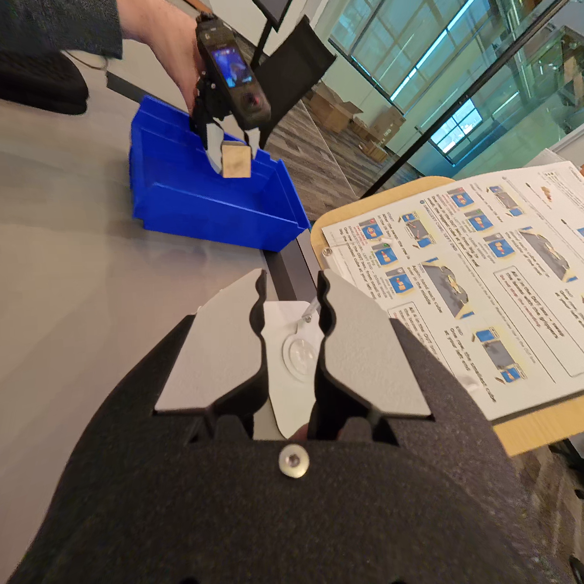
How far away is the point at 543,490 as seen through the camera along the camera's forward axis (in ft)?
7.118

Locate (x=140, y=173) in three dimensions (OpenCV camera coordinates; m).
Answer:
(-0.232, -0.182, 0.377)

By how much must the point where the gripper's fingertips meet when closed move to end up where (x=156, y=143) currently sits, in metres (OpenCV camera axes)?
(-0.255, -0.268, 0.317)

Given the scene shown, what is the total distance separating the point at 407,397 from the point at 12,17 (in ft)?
1.531

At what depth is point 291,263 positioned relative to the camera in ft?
1.854

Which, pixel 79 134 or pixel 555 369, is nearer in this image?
pixel 555 369

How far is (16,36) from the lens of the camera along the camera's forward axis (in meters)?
0.258

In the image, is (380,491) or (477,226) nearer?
(380,491)

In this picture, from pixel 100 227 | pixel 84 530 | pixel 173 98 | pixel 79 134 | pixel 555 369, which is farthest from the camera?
pixel 173 98

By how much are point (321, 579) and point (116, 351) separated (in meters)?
0.328

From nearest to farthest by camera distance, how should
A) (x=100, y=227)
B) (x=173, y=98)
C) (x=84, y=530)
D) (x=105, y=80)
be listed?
1. (x=84, y=530)
2. (x=100, y=227)
3. (x=105, y=80)
4. (x=173, y=98)

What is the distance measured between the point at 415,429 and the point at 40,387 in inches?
13.01

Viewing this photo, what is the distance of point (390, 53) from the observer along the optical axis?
15.276 feet

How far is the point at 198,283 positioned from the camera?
39.8 centimetres

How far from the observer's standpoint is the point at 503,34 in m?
4.265

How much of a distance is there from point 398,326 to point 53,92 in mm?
612

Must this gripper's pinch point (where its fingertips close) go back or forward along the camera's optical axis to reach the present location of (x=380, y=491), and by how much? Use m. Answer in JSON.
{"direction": "back", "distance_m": 0.098}

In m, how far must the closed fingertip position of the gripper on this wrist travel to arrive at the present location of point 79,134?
0.515

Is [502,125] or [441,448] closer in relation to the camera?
[441,448]

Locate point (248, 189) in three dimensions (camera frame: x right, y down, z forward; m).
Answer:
(-0.106, -0.254, 0.606)

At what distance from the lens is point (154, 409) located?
0.202 ft

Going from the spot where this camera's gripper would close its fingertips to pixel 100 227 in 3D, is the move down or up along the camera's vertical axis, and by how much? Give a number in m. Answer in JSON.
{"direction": "up", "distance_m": 0.081}

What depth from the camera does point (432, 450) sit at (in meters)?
0.055

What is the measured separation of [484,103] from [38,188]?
6.641 metres

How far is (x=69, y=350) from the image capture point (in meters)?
0.263

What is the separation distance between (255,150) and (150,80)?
48.8 centimetres

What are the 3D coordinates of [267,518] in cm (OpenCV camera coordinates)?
(-0.4, 3.9, 4.2)
